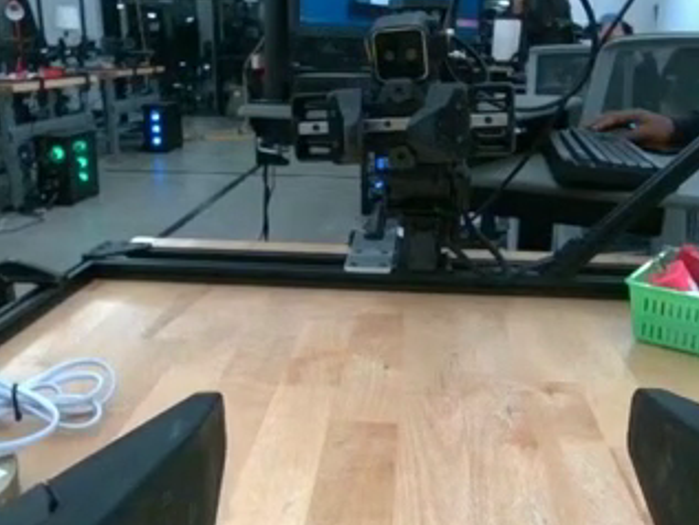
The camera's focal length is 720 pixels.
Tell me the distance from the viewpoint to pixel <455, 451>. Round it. 46cm
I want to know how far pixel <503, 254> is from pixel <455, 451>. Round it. 45cm
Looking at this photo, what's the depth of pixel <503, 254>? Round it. 87cm
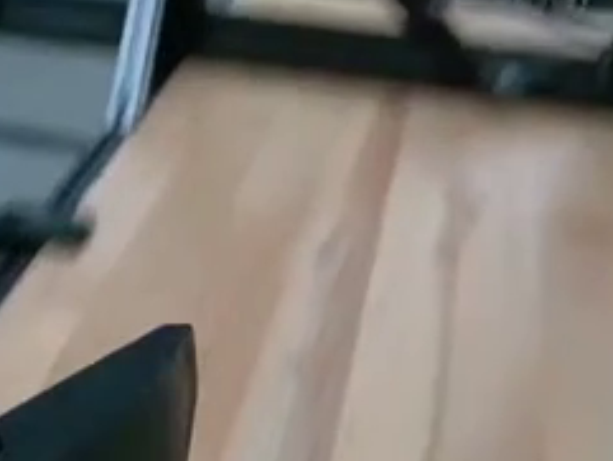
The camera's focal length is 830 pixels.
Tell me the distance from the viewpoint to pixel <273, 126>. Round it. 58cm
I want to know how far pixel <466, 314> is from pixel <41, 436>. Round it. 37cm
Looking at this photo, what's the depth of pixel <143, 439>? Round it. 9cm
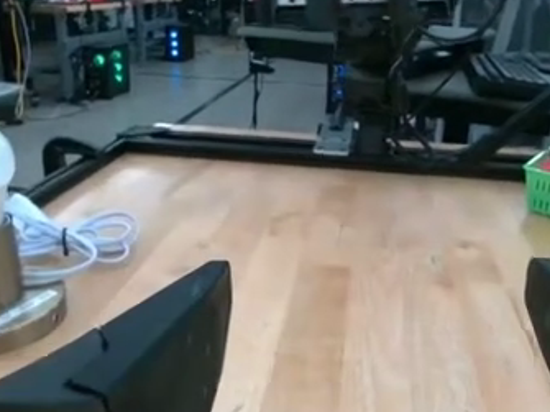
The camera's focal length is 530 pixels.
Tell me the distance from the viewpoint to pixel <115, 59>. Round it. 493cm
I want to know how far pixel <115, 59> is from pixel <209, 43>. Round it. 117cm
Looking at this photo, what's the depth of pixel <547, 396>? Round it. 34cm
